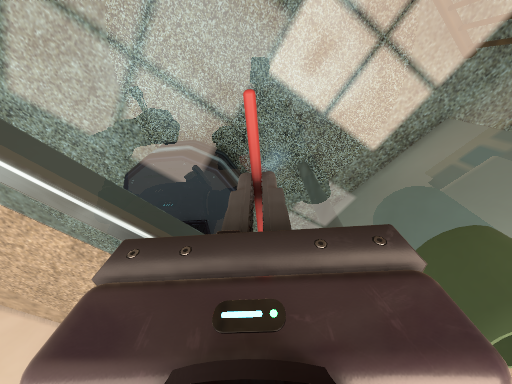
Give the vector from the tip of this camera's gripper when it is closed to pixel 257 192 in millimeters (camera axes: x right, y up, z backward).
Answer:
(0, -9, 7)

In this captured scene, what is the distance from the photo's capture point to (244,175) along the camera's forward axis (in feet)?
0.50

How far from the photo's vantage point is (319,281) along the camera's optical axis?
5.6 centimetres

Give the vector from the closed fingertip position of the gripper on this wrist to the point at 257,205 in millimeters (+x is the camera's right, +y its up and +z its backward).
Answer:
(0, -20, 0)

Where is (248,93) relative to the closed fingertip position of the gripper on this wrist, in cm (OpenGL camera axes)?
(-0.6, 5.4, 4.4)

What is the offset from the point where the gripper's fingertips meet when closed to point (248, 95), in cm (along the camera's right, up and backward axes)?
(-0.6, 5.3, 4.3)

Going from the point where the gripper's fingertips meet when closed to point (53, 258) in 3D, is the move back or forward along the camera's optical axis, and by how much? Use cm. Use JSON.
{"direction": "forward", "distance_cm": 121.9}

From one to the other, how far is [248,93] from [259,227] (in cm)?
11.1

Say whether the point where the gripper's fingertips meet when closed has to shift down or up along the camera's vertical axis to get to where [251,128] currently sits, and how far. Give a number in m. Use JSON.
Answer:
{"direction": "up", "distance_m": 0.035}

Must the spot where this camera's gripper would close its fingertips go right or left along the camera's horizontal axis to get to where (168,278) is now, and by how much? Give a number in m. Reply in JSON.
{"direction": "left", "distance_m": 0.031}

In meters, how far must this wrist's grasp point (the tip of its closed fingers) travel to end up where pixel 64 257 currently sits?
1.90

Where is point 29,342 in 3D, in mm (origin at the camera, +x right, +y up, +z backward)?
(-2007, -1333, -1688)

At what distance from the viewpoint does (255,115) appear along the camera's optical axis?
127 millimetres

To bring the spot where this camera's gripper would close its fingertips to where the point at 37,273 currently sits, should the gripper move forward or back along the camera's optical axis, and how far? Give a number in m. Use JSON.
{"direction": "forward", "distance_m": 1.312}

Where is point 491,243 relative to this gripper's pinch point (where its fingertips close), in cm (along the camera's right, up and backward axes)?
(20.2, -5.3, -0.1)

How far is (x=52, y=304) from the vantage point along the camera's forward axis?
1.70m

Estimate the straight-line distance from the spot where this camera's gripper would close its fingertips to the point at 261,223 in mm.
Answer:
39

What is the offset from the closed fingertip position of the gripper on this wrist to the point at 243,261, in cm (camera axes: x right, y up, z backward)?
(-0.6, -3.2, 9.8)
